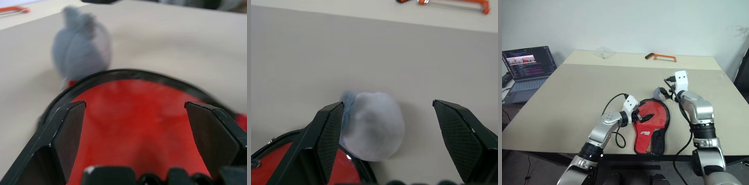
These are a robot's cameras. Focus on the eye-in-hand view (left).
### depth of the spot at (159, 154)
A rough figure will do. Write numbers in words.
Twelve centimetres.

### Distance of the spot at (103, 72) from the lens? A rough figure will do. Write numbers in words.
Twenty-two centimetres.

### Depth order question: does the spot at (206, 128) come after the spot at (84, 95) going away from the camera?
No.

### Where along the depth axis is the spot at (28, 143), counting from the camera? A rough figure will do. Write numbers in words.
Six centimetres.

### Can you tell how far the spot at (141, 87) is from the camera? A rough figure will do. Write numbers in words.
Twenty centimetres.

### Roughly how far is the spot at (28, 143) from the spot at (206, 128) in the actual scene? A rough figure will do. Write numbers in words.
Eight centimetres.

